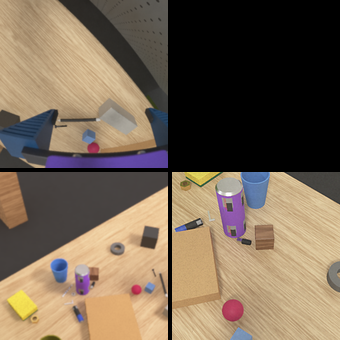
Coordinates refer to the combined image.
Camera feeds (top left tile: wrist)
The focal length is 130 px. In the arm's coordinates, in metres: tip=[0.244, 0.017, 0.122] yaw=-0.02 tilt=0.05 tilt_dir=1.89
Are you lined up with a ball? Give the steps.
Ball: at (93, 148)
Spot straight below the gripper: (96, 58)
Error right in the image ≈ -0.004 m
Error up in the image ≈ -0.265 m
Image right, in the arm's axes = (cos(yaw), sin(yaw)) = (cos(-0.02), sin(-0.02)) = (1.000, -0.020)
Image up, in the arm's axes = (-sin(yaw), cos(yaw)) = (0.020, 1.000)
Move = error right · image right + error up · image up = -0.004 · (1.000, -0.020) + (-0.265) · (0.020, 1.000) = (-0.009, -0.265) m
Target = tip + move = (0.244, 0.017) + (-0.009, -0.265) = (0.235, -0.248) m
Length of the move = √((-0.009)² + (-0.265)²) = 0.265 m
Lined up (within 0.02 m)? 0.265 ≥ 0.02, so no
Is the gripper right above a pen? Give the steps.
Pen: at (79, 120)
Spot straight below the gripper: (96, 58)
Error right in the image ≈ -0.044 m
Error up in the image ≈ -0.168 m
Image right, in the arm's axes = (cos(yaw), sin(yaw)) = (cos(-0.02), sin(-0.02)) = (1.000, -0.020)
Image up, in the arm's axes = (-sin(yaw), cos(yaw)) = (0.020, 1.000)
Move = error right · image right + error up · image up = -0.044 · (1.000, -0.020) + (-0.168) · (0.020, 1.000) = (-0.047, -0.167) m
Target = tip + move = (0.244, 0.017) + (-0.047, -0.167) = (0.197, -0.150) m
Length of the move = √((-0.047)² + (-0.167)²) = 0.173 m
Lined up (within 0.02 m)? 0.173 ≥ 0.02, so no
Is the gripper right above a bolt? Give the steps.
Bolt: at (60, 126)
Spot straight below the gripper: (96, 58)
Error right in the image ≈ -0.102 m
Error up in the image ≈ -0.198 m
Image right, in the arm's axes = (cos(yaw), sin(yaw)) = (cos(-0.02), sin(-0.02)) = (1.000, -0.020)
Image up, in the arm's axes = (-sin(yaw), cos(yaw)) = (0.020, 1.000)
Move = error right · image right + error up · image up = -0.102 · (1.000, -0.020) + (-0.198) · (0.020, 1.000) = (-0.106, -0.196) m
Target = tip + move = (0.244, 0.017) + (-0.106, -0.196) = (0.138, -0.179) m
Length of the move = √((-0.106)² + (-0.196)²) = 0.223 m
Lined up (within 0.02 m)? 0.223 ≥ 0.02, so no
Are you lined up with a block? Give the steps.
Block: at (117, 117)
Spot straight below the gripper: (96, 58)
Error right in the image ≈ 0.050 m
Error up in the image ≈ -0.127 m
Image right, in the arm's axes = (cos(yaw), sin(yaw)) = (cos(-0.02), sin(-0.02)) = (1.000, -0.020)
Image up, in the arm's axes = (-sin(yaw), cos(yaw)) = (0.020, 1.000)
Move = error right · image right + error up · image up = 0.050 · (1.000, -0.020) + (-0.127) · (0.020, 1.000) = (0.047, -0.128) m
Target = tip + move = (0.244, 0.017) + (0.047, -0.128) = (0.291, -0.111) m
Length of the move = √(0.047² + (-0.128)²) = 0.136 m
Lined up (within 0.02 m)? 0.136 ≥ 0.02, so no
